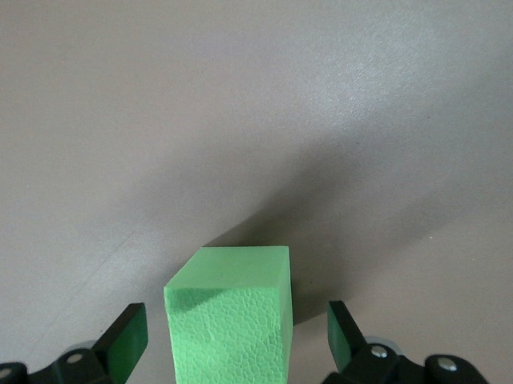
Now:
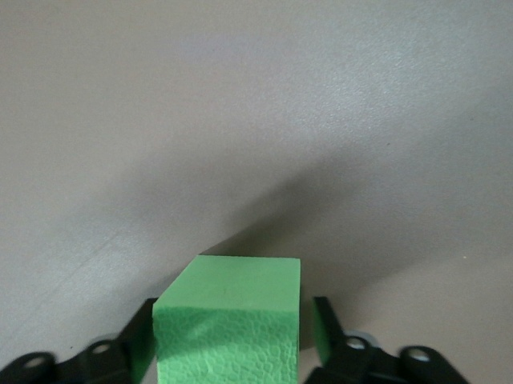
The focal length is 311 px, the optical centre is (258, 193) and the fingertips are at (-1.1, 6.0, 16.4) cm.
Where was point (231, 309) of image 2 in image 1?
[225, 288]
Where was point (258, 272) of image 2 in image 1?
[251, 258]
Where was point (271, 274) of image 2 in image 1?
[262, 260]
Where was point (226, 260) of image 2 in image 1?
[225, 250]
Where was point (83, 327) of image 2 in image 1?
[110, 313]
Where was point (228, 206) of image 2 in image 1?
[225, 204]
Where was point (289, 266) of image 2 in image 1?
[278, 252]
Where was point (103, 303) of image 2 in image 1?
[125, 292]
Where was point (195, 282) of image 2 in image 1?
[198, 269]
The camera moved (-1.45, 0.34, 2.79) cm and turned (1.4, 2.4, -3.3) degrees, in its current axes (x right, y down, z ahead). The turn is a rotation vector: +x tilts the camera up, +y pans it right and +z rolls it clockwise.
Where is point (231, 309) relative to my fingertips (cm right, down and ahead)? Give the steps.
In image 1: (225, 288)
Lens distortion: small
Corrected for the turn = (225, 288) rotated by (-1.4, -2.4, 3.3) degrees = (206, 294)
Disparity in x = 206 − 231 = -25 px
Pixels from centre = 206 − 258 = -52 px
Depth = (focal length × move right − pixels from centre × move ahead) / disparity = (311 × (-1.45) − (-52) × 2.79) / (-25) = (-450.95 − (-145.08)) / (-25) = -305.87 / (-25) = 12.2 cm
Right of the camera = (x − centre x) × depth / focal length = (231 − 258) × 12.2 / 311 = -1.1 cm
Down from the camera = (y − centre y) × depth / focal length = (309 − 193) × 12.2 / 311 = 4.6 cm
Offset = (right, down, depth) − fingertips = (-1.1, 4.6, 12.2) − (-1.1, 6.0, 16.4) = (0.0, -1.4, -4.2) cm
Between the fingers? no
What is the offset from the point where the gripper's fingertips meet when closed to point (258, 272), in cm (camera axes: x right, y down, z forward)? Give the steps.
In image 1: (251, 258)
Lens distortion: small
Corrected for the turn = (251, 258) rotated by (-1.4, -2.4, 3.3) degrees = (234, 265)
Disparity in x = 234 − 258 = -24 px
Pixels from centre = 234 − 258 = -24 px
Depth = (focal length × move right − pixels from centre × move ahead) / disparity = (311 × (-1.45) − (-24) × 2.79) / (-24) = (-450.95 − (-66.96)) / (-24) = -383.99 / (-24) = 16.0 cm
Right of the camera = (x − centre x) × depth / focal length = (258 − 258) × 16.0 / 311 = 0.0 cm
Down from the camera = (y − centre y) × depth / focal length = (272 − 193) × 16.0 / 311 = 4.1 cm
Offset = (right, down, depth) − fingertips = (0.0, 4.1, 16.0) − (-1.1, 6.0, 16.4) = (1.1, -1.9, -0.4) cm
Between the fingers? no
